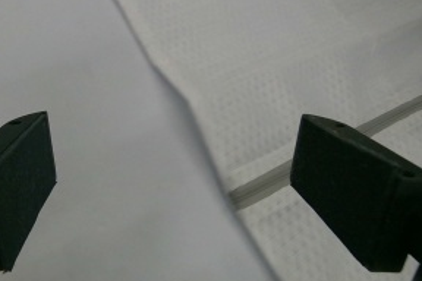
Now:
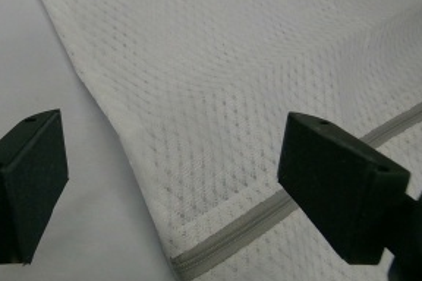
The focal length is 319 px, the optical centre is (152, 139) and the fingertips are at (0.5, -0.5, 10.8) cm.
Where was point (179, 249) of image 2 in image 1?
[236, 184]
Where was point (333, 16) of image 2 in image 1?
[344, 28]
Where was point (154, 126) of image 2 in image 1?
[213, 98]
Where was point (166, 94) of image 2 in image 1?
[218, 78]
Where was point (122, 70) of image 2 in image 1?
[183, 61]
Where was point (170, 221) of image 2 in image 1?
[228, 164]
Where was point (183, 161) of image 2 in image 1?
[237, 122]
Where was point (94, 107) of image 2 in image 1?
[166, 84]
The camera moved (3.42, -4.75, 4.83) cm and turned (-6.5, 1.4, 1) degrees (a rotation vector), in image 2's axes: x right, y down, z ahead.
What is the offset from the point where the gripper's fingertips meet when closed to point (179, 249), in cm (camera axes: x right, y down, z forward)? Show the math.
Match in image 1: (236, 184)
Lens distortion: small
With the camera's turn undone = (236, 184) rotated by (6.5, -1.4, -1) degrees = (227, 146)
Shift in y = 146 − 249 = -103 px
Pixels from centre = 146 − 139 = 7 px
Depth = (focal length × move down − pixels from centre × move ahead) / shift = (319 × (-4.75) − 7 × 4.83) / (-103) = (-1515.25 − 33.81) / (-103) = -1549.06 / (-103) = 15.0 cm
Right of the camera = (x − centre x) × depth / focal length = (179 − 152) × 15.0 / 319 = 1.3 cm
Down from the camera = (y − centre y) × depth / focal length = (249 − 139) × 15.0 / 319 = 5.2 cm
Offset = (right, down, depth) − fingertips = (1.3, 5.2, 15.0) − (0.5, -0.5, 10.8) = (0.8, 5.7, 4.2) cm
Is that point where the fingertips would close? no
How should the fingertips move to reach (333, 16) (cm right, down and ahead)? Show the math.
Match in image 1: (344, 28)
Lens distortion: small
With the camera's turn undone = (344, 28) rotated by (6.5, -1.4, -1) degrees = (340, -16)
Shift in y = -16 − 16 = -32 px
Pixels from centre = -16 − 139 = -155 px
Depth = (focal length × move down − pixels from centre × move ahead) / shift = (319 × (-4.75) − (-155) × 4.83) / (-32) = (-1515.25 − (-748.65)) / (-32) = -766.6 / (-32) = 24.0 cm
Right of the camera ≈ 13.7 cm
Down from the camera ≈ -9.4 cm
Offset = (right, down, depth) − fingertips = (13.7, -9.4, 24.0) − (0.5, -0.5, 10.8) = (13.2, -8.9, 13.2) cm
Is that point where the fingertips would close? no
